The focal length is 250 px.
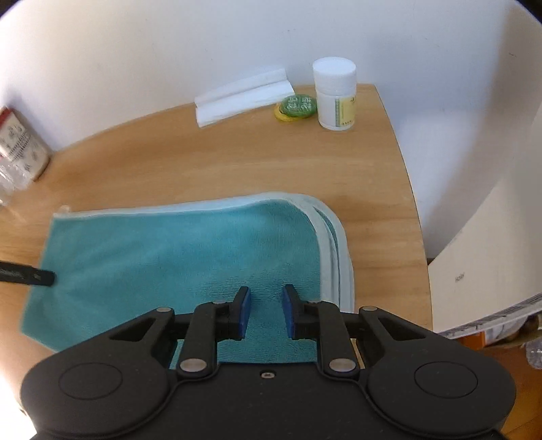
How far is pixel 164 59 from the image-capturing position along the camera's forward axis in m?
0.257

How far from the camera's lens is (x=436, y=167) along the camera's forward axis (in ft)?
1.260

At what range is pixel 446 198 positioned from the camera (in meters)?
0.458

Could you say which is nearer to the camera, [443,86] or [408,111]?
[443,86]

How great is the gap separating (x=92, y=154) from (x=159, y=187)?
0.677ft

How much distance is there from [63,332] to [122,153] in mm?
252

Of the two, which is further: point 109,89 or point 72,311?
point 109,89

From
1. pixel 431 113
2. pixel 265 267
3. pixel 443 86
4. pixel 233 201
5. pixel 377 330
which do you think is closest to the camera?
pixel 377 330

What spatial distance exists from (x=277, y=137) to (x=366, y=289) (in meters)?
0.173

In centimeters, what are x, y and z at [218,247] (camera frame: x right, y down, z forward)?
(-3.5, 1.2, 19.5)

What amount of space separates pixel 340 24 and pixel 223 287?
0.973 feet

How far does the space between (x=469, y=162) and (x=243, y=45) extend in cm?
43.0

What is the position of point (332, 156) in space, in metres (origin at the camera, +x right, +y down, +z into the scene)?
(0.065, -0.072, 0.229)

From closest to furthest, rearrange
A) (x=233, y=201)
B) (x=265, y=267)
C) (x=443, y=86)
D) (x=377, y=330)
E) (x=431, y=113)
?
1. (x=377, y=330)
2. (x=265, y=267)
3. (x=233, y=201)
4. (x=443, y=86)
5. (x=431, y=113)

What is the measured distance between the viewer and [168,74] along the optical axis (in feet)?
0.920

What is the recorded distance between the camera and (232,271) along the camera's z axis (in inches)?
7.20

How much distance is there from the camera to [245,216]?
0.199 meters

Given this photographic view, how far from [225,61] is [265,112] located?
0.090m

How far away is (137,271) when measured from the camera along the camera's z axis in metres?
0.202

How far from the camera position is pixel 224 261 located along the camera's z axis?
189 millimetres

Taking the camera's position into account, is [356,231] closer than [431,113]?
Yes

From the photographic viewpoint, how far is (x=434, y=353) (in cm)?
5.4

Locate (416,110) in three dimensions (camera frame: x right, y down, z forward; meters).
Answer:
(0.222, -0.177, 0.291)
